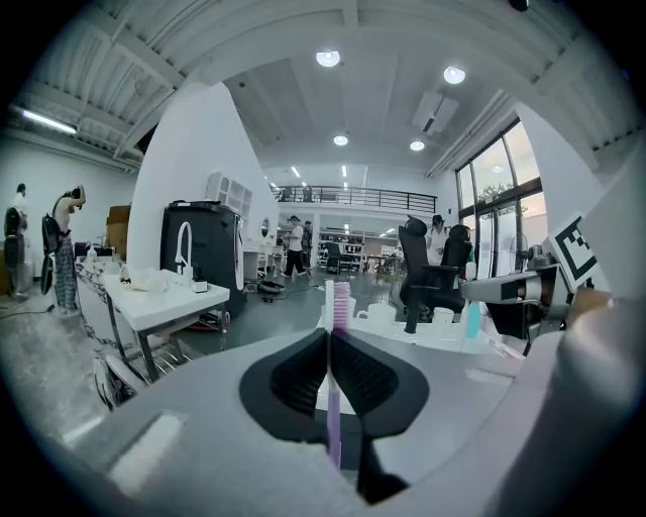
distance between pixel (374, 241) and pixel (403, 313) (centimetres): 521
pixel (270, 119) depth (from camera) (centimetres): 457
depth to pixel (420, 238) (centimetres): 138
shallower of pixel (455, 347) and pixel (362, 205): pixel (455, 347)
camera-to-pixel (191, 190) distance (centimetres): 169
